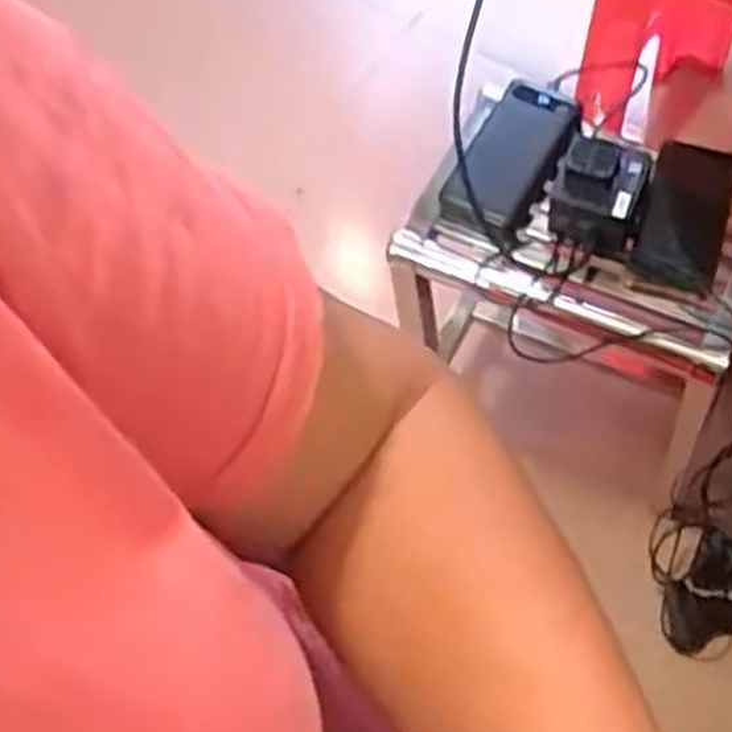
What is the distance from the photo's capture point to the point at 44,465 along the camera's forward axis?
0.715 feet

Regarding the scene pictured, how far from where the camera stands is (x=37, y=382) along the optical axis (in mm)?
217

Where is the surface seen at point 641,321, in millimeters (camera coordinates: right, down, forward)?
(235, -38, 855)

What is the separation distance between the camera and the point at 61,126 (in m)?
0.245

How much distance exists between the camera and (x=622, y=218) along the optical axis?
860mm

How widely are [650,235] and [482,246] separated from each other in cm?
28.6

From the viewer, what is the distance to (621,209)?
856 millimetres

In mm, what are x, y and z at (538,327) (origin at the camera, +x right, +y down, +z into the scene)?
(153, -33, 897)

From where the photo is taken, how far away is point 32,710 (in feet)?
0.639

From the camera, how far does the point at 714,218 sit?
1028 mm

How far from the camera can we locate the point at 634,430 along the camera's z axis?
1.174 metres

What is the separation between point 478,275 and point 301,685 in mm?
672

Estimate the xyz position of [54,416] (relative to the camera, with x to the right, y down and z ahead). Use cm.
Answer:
(-6.1, 1.2, 22.0)

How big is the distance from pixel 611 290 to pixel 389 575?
61.4 cm

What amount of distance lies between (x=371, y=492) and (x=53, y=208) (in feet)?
0.448

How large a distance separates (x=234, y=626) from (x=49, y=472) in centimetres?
5.5

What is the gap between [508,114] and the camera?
97.8 centimetres
